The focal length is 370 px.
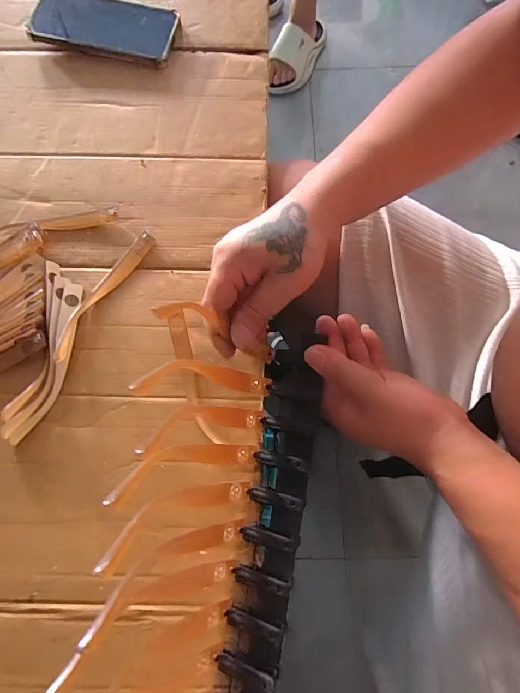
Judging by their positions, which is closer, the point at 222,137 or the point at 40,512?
the point at 40,512

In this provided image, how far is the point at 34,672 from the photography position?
0.261m

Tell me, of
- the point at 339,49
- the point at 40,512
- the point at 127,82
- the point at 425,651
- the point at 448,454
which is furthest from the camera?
the point at 339,49

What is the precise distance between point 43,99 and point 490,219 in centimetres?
91.7

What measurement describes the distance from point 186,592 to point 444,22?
1.502m

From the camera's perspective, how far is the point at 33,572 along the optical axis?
0.278m

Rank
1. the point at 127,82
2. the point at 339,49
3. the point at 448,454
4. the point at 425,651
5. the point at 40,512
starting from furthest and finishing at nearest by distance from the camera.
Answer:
the point at 339,49 > the point at 127,82 > the point at 425,651 > the point at 40,512 > the point at 448,454

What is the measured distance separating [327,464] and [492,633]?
48.7 cm

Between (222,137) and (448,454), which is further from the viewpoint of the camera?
(222,137)

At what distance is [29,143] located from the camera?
1.235 ft

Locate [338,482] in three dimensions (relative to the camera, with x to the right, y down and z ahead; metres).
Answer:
(0.161, 0.278, 0.764)

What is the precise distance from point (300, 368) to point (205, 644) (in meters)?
0.209

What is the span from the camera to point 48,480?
296 mm

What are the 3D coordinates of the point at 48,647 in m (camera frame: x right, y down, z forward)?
(-0.150, 0.214, 0.264)

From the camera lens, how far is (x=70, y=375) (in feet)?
1.042

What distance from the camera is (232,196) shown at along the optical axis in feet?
1.203

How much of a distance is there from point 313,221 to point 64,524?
0.301 meters

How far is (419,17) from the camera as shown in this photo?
1.041 meters

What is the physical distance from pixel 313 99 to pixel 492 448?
0.987 m

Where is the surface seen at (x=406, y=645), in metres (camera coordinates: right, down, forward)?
(0.148, 0.303, 0.382)

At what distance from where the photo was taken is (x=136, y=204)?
36.1cm

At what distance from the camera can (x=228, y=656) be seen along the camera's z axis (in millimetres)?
265

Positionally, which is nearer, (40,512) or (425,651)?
(40,512)
